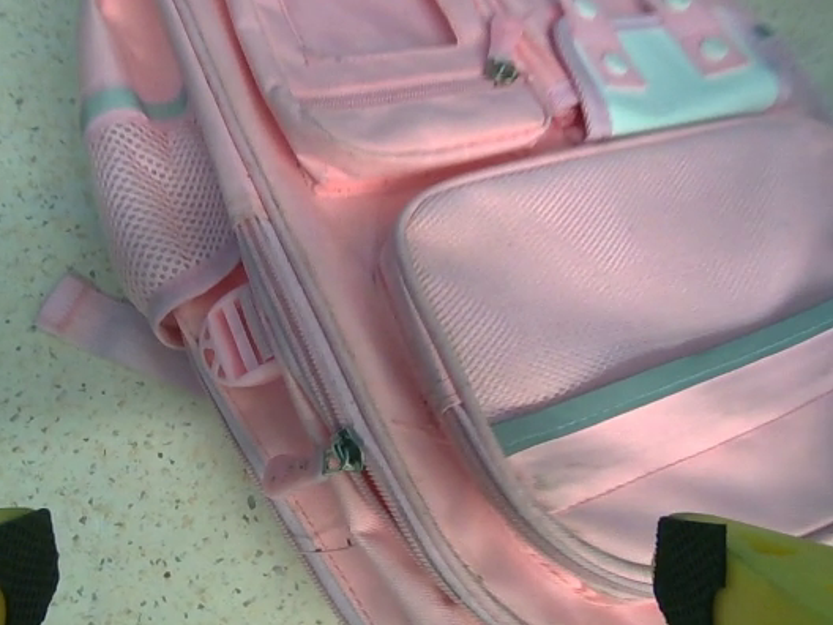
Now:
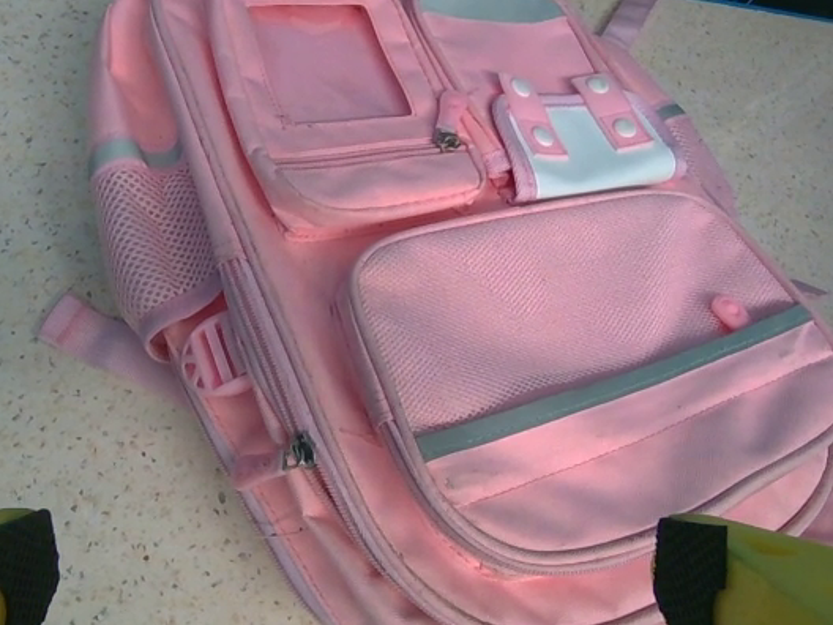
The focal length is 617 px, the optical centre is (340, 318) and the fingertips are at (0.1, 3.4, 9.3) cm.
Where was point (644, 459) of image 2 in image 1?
[788, 441]
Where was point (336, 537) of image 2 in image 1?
[395, 558]
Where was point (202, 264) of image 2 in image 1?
[216, 230]
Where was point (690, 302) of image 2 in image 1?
[818, 246]
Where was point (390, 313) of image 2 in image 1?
[447, 273]
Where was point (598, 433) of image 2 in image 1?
[724, 410]
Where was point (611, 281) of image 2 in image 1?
[715, 226]
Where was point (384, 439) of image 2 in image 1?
[449, 430]
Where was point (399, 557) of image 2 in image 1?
[478, 581]
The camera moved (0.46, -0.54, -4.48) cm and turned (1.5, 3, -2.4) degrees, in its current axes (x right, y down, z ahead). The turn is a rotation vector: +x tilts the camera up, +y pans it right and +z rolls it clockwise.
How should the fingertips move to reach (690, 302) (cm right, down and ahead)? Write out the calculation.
In image 1: (818, 246)
Lens distortion: small
Corrected for the turn = (818, 246) rotated by (-1.5, -3, 2.4) degrees = (769, 283)
Parallax in x = 769 − 690 = 79 px
Pixels from centre = 769 − 340 = 429 px
Depth = (focal length × move right − pixels from centre × move ahead) ÷ parallax = (617 × 0.46 − 429 × (-4.48)) ÷ 79 = (283.82 − (-1921.92)) ÷ 79 = 2205.74 ÷ 79 = 27.9 cm
Right of the camera = (x − centre x) × depth ÷ focal length = (690 − 340) × 27.9 ÷ 617 = 15.8 cm
Down from the camera = (y − centre y) × depth ÷ focal length = (302 − 318) × 27.9 ÷ 617 = -0.7 cm
Offset = (right, down, depth) − fingertips = (15.8, -0.7, 27.9) − (0.1, 3.4, 9.3) = (15.7, -4.1, 18.6) cm
Between the fingers? no
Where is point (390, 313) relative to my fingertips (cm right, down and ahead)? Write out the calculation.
In image 1: (447, 273)
Lens distortion: small
Corrected for the turn = (447, 273) rotated by (-1.5, -3, 2.4) degrees = (415, 293)
Parallax in x = 415 − 390 = 25 px
Pixels from centre = 415 − 340 = 75 px
Depth = (focal length × move right − pixels from centre × move ahead) ÷ parallax = (617 × 0.46 − 75 × (-4.48)) ÷ 25 = (283.82 − (-336)) ÷ 25 = 619.82 ÷ 25 = 24.8 cm
Right of the camera = (x − centre x) × depth ÷ focal length = (390 − 340) × 24.8 ÷ 617 = 2.0 cm
Down from the camera = (y − centre y) × depth ÷ focal length = (313 − 318) × 24.8 ÷ 617 = -0.2 cm
Offset = (right, down, depth) − fingertips = (2.0, -0.2, 24.8) − (0.1, 3.4, 9.3) = (1.9, -3.6, 15.5) cm
Between the fingers? no
